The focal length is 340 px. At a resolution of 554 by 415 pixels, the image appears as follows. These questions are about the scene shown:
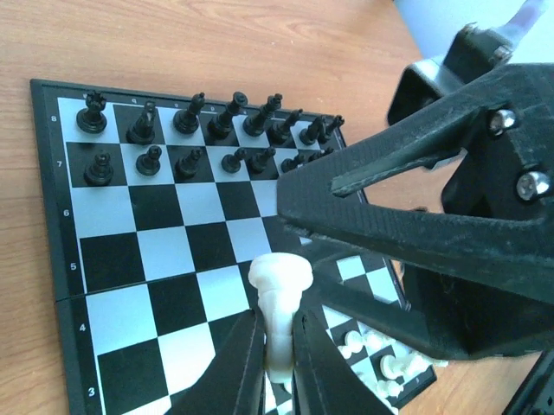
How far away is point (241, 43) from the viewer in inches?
14.36

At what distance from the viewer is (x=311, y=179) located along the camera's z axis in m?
0.098

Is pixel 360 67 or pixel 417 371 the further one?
pixel 360 67

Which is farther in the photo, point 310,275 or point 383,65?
point 383,65

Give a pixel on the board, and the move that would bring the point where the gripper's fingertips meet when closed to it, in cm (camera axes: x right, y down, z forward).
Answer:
(156, 233), offset (-7.7, -1.9, 12.1)

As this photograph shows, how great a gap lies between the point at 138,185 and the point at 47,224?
0.056 metres

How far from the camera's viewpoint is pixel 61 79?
23.9 centimetres

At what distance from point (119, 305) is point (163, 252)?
41 mm

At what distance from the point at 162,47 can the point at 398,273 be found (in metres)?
0.317

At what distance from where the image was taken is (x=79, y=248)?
7.45 inches

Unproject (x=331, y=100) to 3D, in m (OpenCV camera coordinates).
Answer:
(0.071, -0.133, 0.417)

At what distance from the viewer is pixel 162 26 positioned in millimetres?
312

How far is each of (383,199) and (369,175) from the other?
0.314 metres

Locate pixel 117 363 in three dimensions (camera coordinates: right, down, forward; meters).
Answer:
(-0.083, 0.082, 0.178)

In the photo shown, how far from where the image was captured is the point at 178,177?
24.1 cm

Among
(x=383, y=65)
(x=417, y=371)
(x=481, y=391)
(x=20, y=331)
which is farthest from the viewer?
(x=383, y=65)

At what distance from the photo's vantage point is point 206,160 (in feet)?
0.851

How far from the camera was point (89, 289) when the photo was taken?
0.184m
